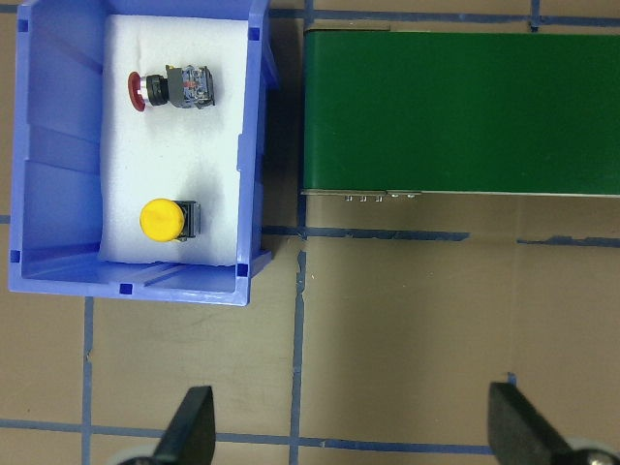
* **alignment offset from the tool axis to the yellow-capped button at 162,218 (centimetres):** left 14, up 4
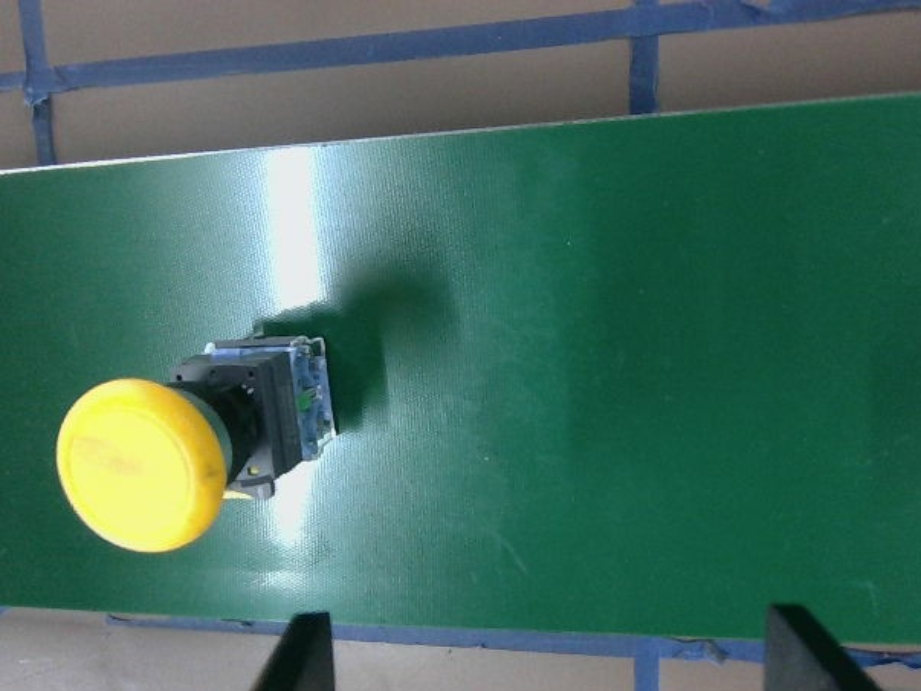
* **alignment offset from the tool axis to the yellow-capped button at 141,459 (centimetres):** left 9, up 4
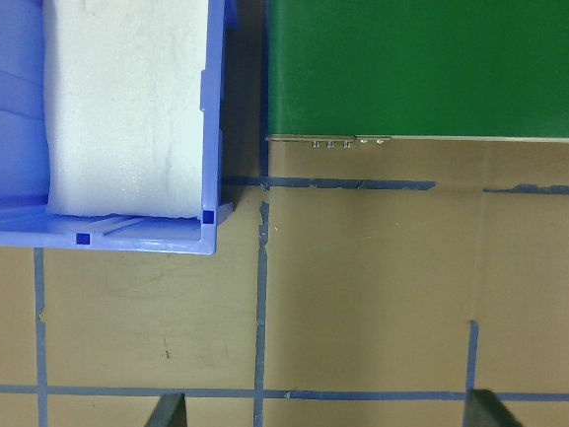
* **alignment offset from the tool axis to the blue plastic bin at 9,160 (centimetres):** left 25, up 10
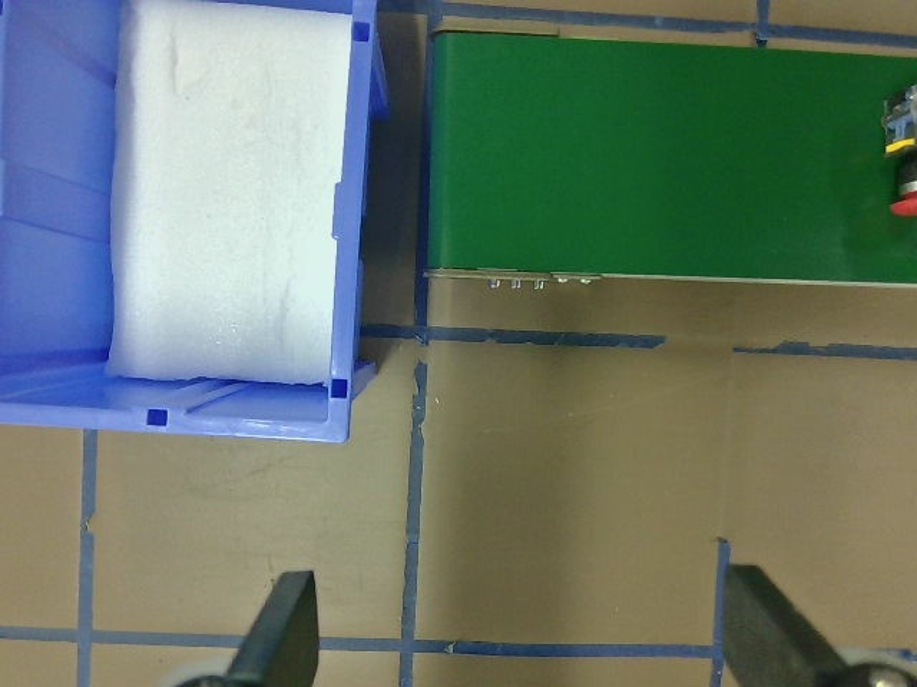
* **alignment offset from the tool axis to the blue plastic bin at 59,43 (centimetres):** left 25, up 21
